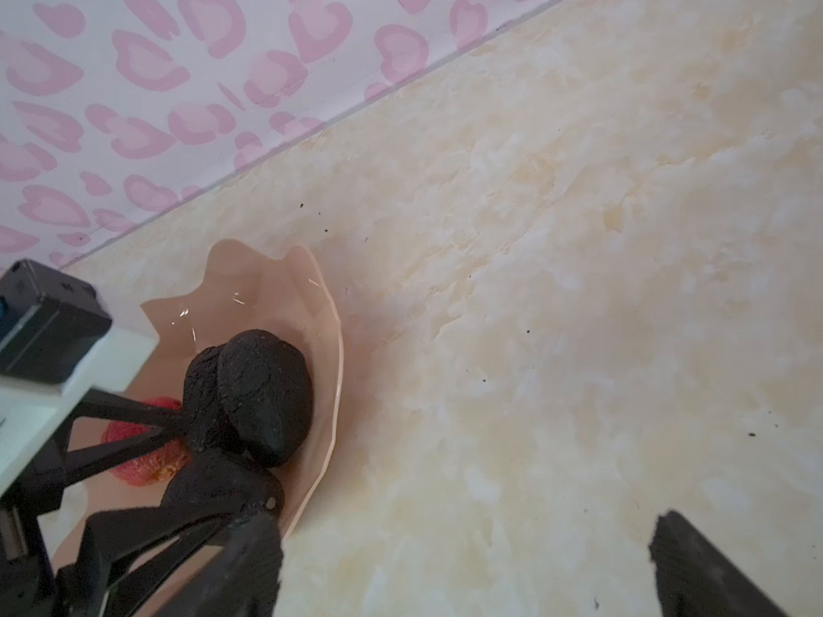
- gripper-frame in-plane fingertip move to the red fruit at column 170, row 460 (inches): left by 8.1; down by 6.0
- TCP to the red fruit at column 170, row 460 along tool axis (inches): 6.5
